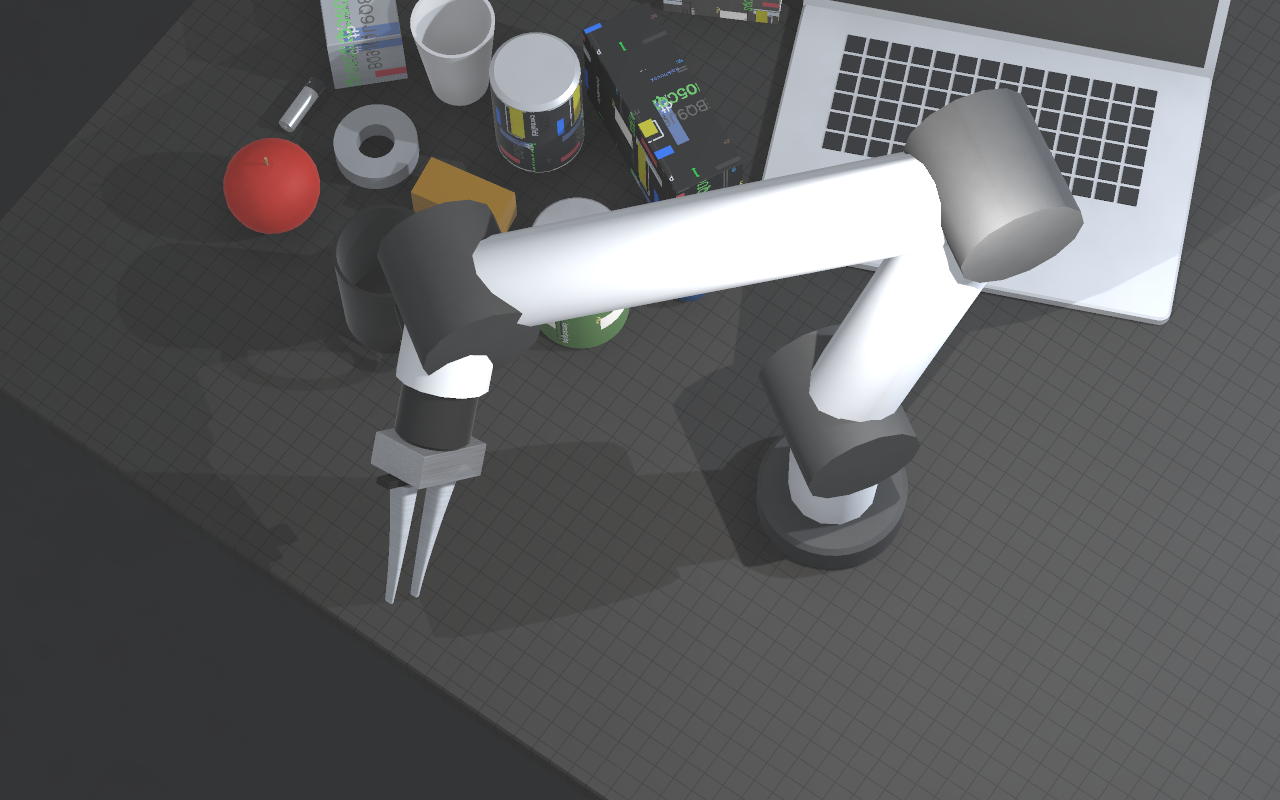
I'm wondering how far the battery at pixel (302, 104) is from the laptop at pixel (1079, 91). Answer in metres. Answer in a sentence.
Answer: The Euclidean distance from the laptop at pixel (1079, 91) to the battery at pixel (302, 104) measures 0.65 m.
What is the depth value of the cup at pixel (455, 46)? Answer in metres. Answer in a sentence.
Answer: From where the picture was taken, the cup at pixel (455, 46) is about 2.93 m away.
What's the range from the camera to the surface at (537, 70)? Answer in metres. Answer in a sentence.
Answer: The distance between the lens and the surface at (537, 70) is 2.81 m.
distance from camera to the battery at pixel (302, 104)? Answer in metres. Answer in a sentence.
Answer: The estimated depth of the battery at pixel (302, 104) from the camera is 2.91 m.
Estimate the distance from the camera to the laptop at pixel (1079, 91). Answer in metres. Answer in a sentence.
Answer: Measured from the camera, the laptop at pixel (1079, 91) is 2.91 m away.
